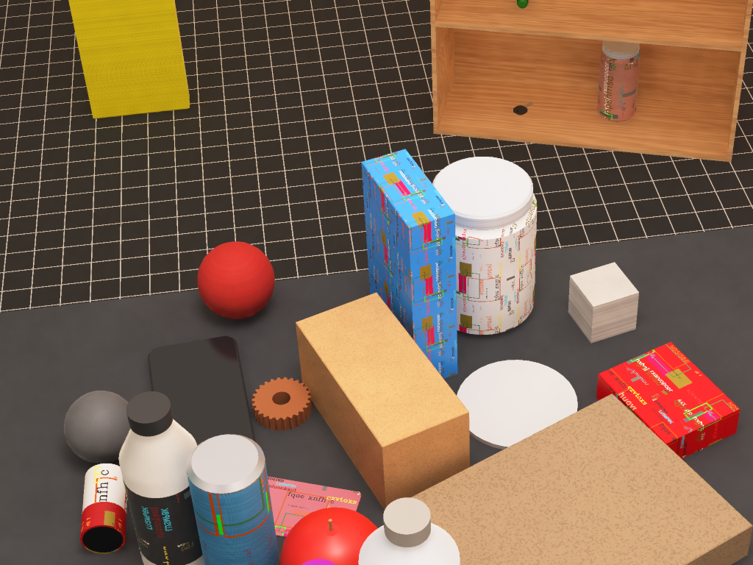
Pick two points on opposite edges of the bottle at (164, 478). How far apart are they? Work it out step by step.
Actual size ≈ 4.4 cm
Endpoints: (124, 481), (187, 477)
Size in pixels = √((187 - 124)² + (481 - 477)²) = 63 px
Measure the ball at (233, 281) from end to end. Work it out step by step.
Actual size ≈ 6.5 cm
Endpoints: (208, 307), (262, 253)
Size in pixels = √((262 - 208)² + (307 - 253)²) = 76 px
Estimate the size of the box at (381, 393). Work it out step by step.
Actual size ≈ 16.6 cm
Endpoints: (326, 310), (440, 481)
Size in pixels = √((440 - 326)² + (481 - 310)²) = 206 px
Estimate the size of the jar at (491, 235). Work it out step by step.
Actual size ≈ 14.8 cm
Endpoints: (478, 157), (507, 329)
Size in pixels = √((507 - 478)² + (329 - 157)²) = 174 px
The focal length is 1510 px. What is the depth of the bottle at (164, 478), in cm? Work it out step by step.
Distance = focal length × actual size / size in pixels = 1510 × 4.4 / 63 = 105.5 cm
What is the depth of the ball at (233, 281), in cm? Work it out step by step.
Distance = focal length × actual size / size in pixels = 1510 × 6.5 / 76 = 129.1 cm
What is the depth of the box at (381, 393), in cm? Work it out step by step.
Distance = focal length × actual size / size in pixels = 1510 × 16.6 / 206 = 121.7 cm
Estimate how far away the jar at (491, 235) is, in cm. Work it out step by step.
Distance = focal length × actual size / size in pixels = 1510 × 14.8 / 174 = 128.4 cm
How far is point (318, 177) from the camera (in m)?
2.766
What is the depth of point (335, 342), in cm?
117.6
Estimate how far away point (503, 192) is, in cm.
121.7
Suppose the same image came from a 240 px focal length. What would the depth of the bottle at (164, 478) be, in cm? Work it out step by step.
Distance = focal length × actual size / size in pixels = 240 × 4.4 / 63 = 16.8 cm
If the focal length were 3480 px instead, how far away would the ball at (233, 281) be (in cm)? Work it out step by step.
Distance = focal length × actual size / size in pixels = 3480 × 6.5 / 76 = 297.6 cm
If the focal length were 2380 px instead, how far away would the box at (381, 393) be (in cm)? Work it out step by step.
Distance = focal length × actual size / size in pixels = 2380 × 16.6 / 206 = 191.8 cm
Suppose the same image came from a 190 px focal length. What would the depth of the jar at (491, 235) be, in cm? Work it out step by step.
Distance = focal length × actual size / size in pixels = 190 × 14.8 / 174 = 16.2 cm
